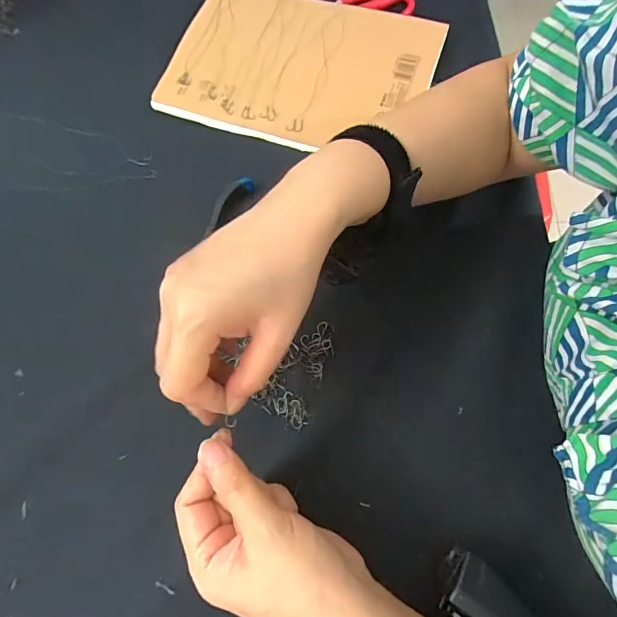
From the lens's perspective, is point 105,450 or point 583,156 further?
point 105,450

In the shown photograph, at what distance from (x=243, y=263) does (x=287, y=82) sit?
0.291 meters

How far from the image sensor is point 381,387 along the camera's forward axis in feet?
1.089

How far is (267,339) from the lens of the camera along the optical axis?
0.227 m

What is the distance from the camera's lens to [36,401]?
0.335m

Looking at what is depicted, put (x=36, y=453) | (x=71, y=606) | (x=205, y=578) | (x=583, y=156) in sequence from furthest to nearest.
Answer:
(x=36, y=453) > (x=71, y=606) > (x=583, y=156) > (x=205, y=578)

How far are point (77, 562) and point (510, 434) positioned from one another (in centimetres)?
31.8

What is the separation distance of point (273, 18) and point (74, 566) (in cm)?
51.8

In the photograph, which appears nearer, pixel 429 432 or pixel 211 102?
pixel 429 432

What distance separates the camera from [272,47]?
0.428 m

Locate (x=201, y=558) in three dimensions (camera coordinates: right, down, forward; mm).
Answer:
(-57, 134, 229)

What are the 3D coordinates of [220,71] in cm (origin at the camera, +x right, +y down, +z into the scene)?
(-8.9, -24.2, 42.6)

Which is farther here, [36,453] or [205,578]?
[36,453]

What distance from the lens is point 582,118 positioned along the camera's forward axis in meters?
0.240

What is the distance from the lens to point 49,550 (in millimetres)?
300

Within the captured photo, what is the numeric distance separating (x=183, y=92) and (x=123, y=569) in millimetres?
418

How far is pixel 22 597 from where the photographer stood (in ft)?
0.953

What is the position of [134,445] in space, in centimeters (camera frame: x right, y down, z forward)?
(-12.9, 10.1, 31.8)

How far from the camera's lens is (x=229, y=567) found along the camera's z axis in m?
0.223

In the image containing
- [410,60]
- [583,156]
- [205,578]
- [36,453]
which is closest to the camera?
[205,578]

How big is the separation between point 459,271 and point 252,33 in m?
0.333

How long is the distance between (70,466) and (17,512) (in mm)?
43

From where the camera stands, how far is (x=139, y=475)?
0.311 meters
